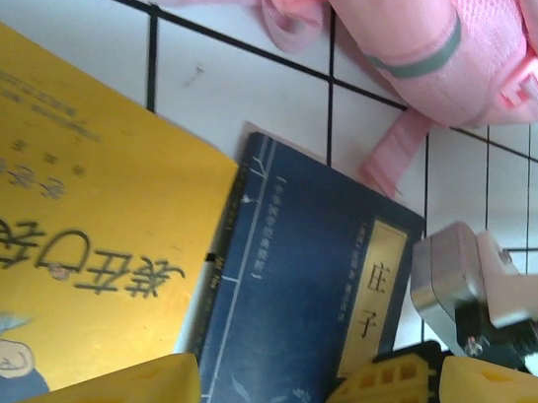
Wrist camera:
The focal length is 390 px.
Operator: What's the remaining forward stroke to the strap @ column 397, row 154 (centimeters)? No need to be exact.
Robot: About 19 centimeters.
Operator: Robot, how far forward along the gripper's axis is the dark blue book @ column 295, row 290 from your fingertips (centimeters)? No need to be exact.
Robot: About 9 centimeters.
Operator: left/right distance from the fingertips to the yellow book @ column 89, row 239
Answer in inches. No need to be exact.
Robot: 3 inches left.
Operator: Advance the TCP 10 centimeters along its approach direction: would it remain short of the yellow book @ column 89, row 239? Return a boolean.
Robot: False
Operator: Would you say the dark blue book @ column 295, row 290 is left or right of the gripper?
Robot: Left.
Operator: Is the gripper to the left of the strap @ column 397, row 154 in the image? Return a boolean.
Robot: True
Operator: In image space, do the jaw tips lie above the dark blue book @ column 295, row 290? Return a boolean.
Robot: False.
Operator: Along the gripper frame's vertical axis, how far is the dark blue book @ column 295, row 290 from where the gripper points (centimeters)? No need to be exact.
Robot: 4 centimeters down.
